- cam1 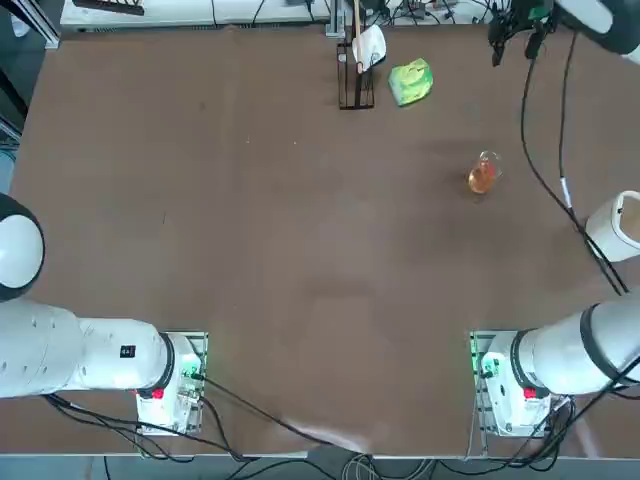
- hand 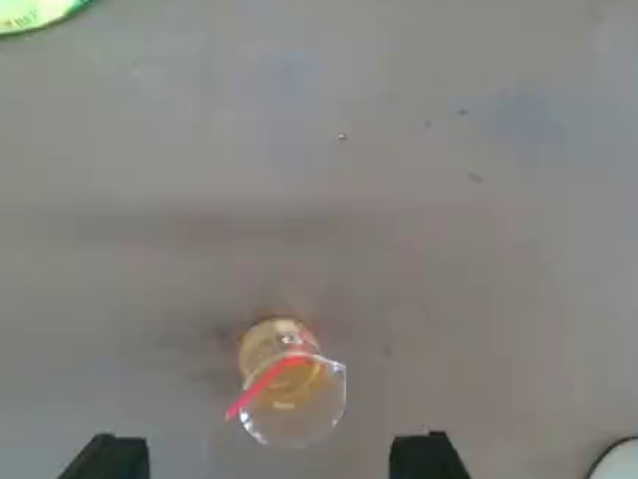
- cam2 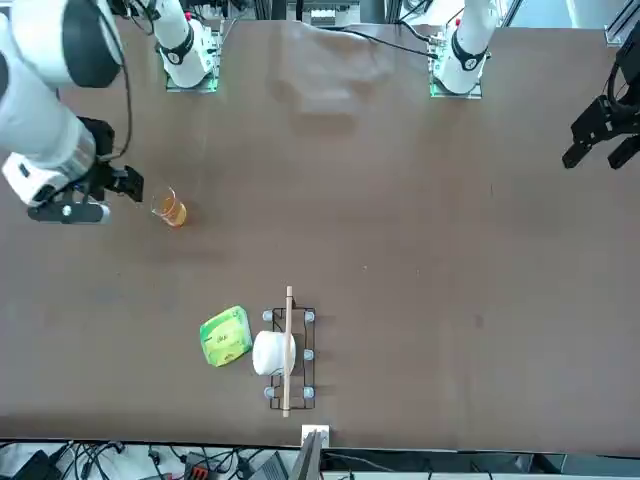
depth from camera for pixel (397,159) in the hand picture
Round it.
around 48 centimeters
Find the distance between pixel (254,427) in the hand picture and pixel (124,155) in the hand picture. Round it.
around 23 centimeters
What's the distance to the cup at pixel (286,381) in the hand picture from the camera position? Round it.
around 47 centimeters
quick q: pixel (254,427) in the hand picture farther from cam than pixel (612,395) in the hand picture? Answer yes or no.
no
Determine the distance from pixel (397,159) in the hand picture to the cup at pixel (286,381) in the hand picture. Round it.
around 21 centimeters
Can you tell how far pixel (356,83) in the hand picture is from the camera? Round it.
around 47 centimeters
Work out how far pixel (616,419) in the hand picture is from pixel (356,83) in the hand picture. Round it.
around 43 centimeters
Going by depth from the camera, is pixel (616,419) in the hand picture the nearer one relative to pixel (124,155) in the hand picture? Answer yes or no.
no
